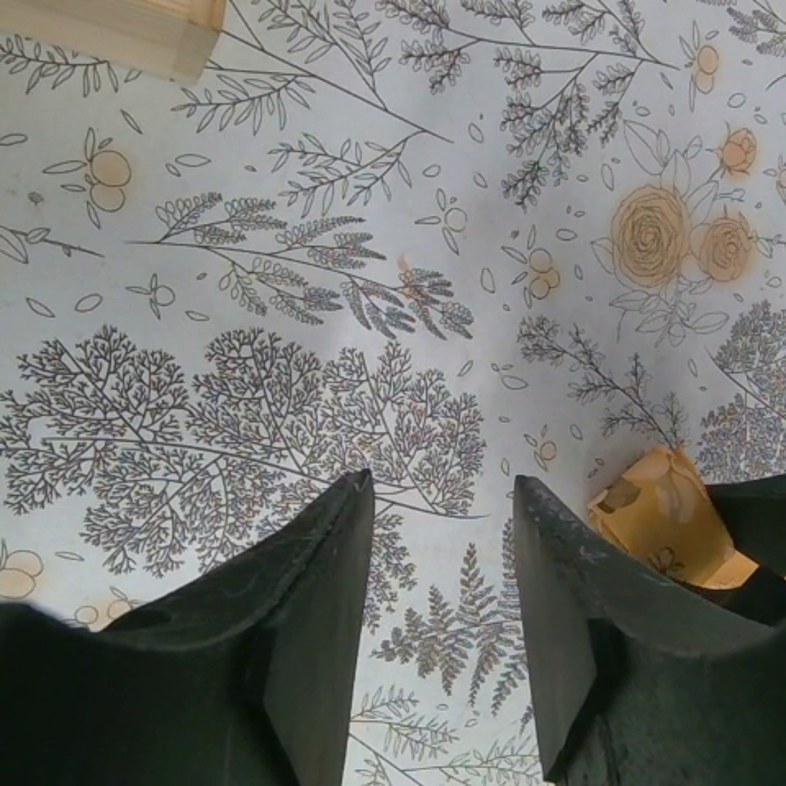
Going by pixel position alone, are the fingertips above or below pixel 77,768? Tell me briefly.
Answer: The fingertips appear above pixel 77,768 in the photo.
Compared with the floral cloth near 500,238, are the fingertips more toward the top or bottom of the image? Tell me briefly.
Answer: The fingertips are nearer the bottom of the image than the floral cloth near 500,238.
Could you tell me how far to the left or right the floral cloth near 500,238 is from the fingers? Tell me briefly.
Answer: 2.0 centimetres to the right or so.
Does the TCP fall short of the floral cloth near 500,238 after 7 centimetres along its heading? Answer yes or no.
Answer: Yes
